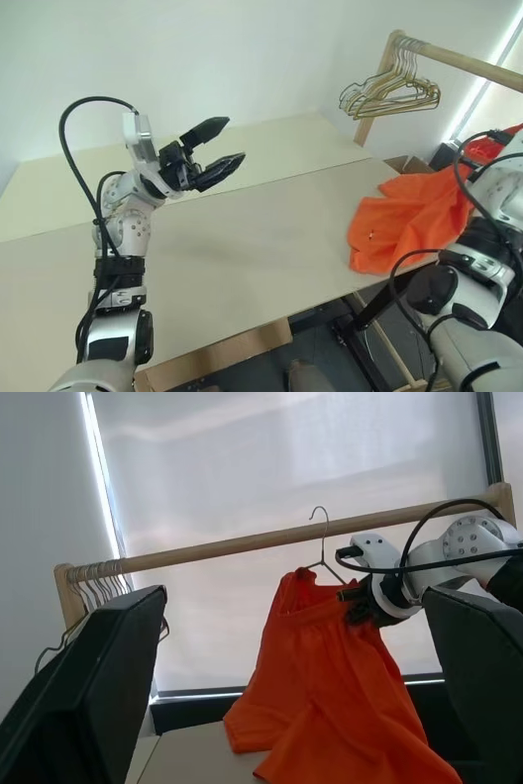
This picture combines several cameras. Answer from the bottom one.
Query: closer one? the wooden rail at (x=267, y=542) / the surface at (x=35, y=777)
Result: The surface at (x=35, y=777)
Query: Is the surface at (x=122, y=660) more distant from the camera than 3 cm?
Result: Yes
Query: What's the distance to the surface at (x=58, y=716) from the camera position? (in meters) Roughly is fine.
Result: 0.06 m
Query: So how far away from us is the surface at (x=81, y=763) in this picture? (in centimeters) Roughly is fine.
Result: 7 cm
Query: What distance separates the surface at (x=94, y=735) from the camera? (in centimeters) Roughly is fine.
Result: 7 cm
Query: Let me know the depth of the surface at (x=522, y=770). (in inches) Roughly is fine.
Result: 3 in
